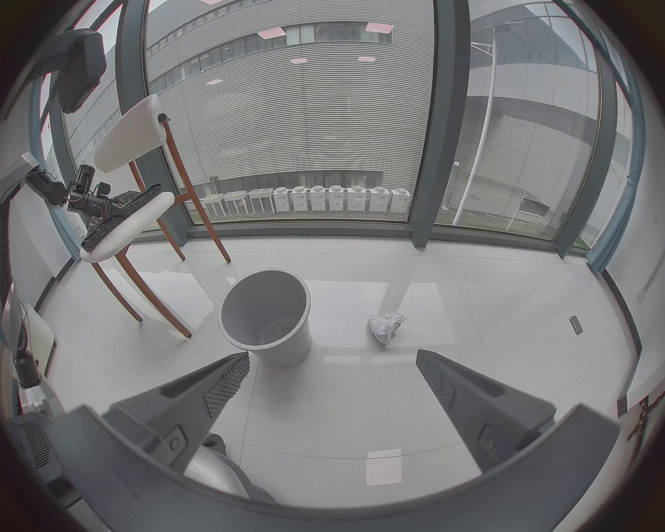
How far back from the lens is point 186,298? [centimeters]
68.6 centimeters
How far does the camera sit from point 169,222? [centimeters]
85.0 centimeters
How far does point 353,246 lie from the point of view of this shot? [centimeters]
91.0 centimeters
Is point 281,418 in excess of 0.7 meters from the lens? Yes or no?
No
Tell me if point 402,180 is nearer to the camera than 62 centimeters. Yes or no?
No
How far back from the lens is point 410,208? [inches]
35.9 inches
